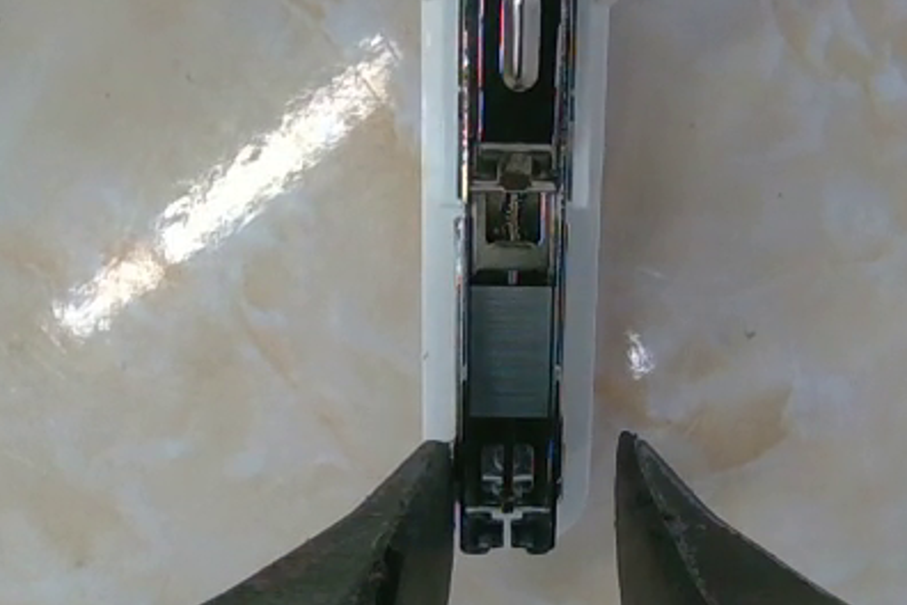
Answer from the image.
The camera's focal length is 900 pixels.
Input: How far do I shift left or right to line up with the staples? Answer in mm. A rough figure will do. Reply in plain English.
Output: About 3 millimeters left.
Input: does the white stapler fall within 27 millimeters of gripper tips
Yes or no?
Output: no
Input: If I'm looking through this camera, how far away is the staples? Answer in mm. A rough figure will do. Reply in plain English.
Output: It's about 132 millimeters away.
